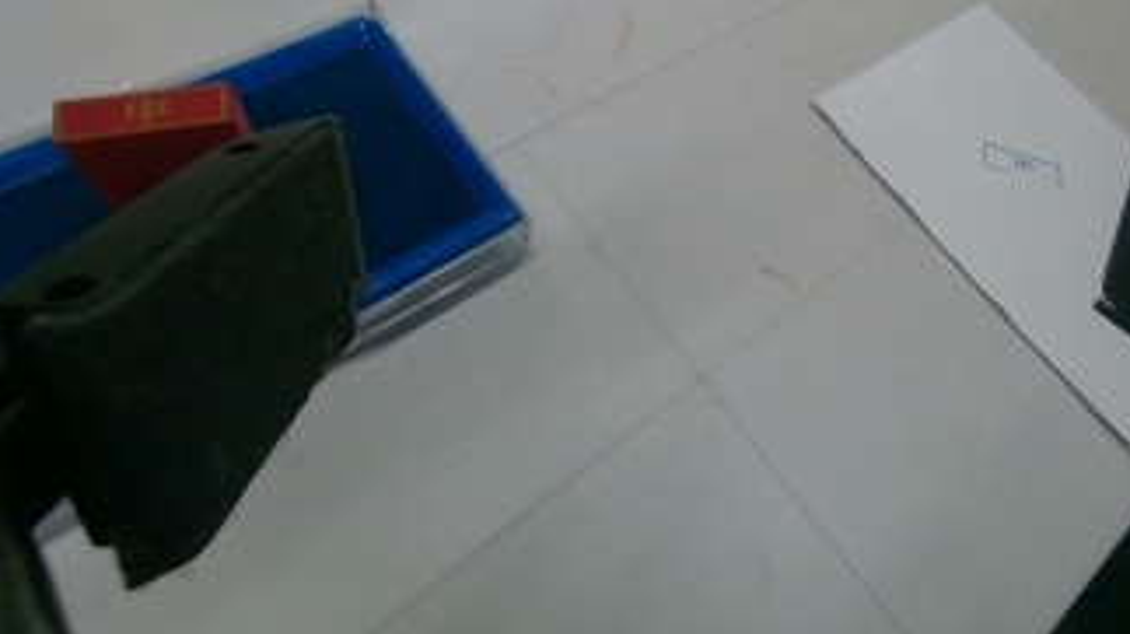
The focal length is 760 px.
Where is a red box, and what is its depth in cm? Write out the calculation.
Pixel: (134, 138)
Edges: (76, 162), (208, 85)
Span in pixels = √((208 − 76)² + (162 − 85)²) = 153 px
Real span ≈ 3.1 cm
Distance from the camera = focal length × real span / span in pixels = 760 × 3.1 / 153 = 15.4 cm
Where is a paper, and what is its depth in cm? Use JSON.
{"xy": [967, 120], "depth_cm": 28.0}
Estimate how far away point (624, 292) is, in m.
0.22
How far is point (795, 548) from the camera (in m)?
0.20
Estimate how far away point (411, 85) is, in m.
0.22
